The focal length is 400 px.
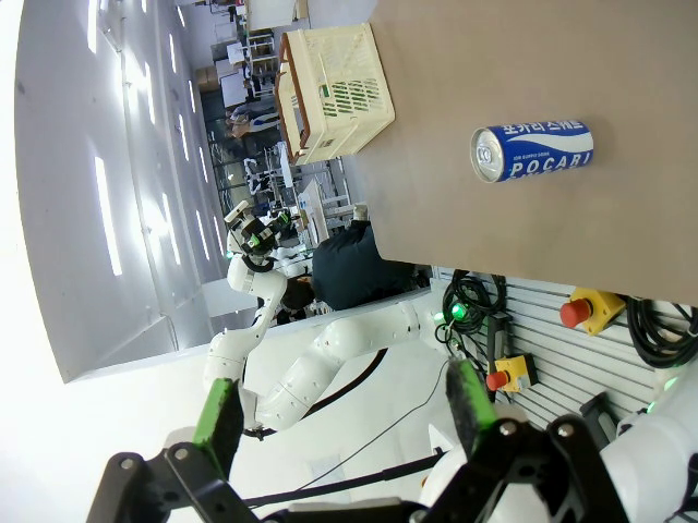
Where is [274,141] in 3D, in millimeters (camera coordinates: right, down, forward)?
(-1190, -2083, 5998)

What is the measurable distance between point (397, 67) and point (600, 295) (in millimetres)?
590

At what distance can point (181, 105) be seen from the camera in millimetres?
5509

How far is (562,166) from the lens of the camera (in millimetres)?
348

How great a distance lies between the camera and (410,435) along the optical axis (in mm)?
1945

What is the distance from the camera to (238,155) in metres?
5.993

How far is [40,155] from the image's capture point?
2020 millimetres

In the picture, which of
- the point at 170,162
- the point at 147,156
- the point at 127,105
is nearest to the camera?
the point at 127,105

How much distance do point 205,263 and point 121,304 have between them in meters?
3.024

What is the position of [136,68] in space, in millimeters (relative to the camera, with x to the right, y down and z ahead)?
(-2804, -2687, 4177)

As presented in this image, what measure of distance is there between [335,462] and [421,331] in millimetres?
1312

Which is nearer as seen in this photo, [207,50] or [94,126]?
[94,126]

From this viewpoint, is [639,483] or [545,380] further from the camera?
[545,380]

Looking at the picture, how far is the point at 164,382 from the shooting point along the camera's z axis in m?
1.946

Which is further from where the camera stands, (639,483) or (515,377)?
(515,377)

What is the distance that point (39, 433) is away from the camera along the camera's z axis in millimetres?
1848

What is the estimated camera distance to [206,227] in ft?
19.799

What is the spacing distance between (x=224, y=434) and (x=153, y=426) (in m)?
2.319

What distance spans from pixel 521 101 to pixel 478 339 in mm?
672

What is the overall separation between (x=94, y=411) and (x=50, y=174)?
5.439 feet

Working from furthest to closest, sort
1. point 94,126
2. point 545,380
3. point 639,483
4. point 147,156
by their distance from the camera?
point 147,156, point 94,126, point 545,380, point 639,483

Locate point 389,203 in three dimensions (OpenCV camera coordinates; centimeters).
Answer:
(11.0, -17.7, 101.9)

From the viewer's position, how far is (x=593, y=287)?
400mm
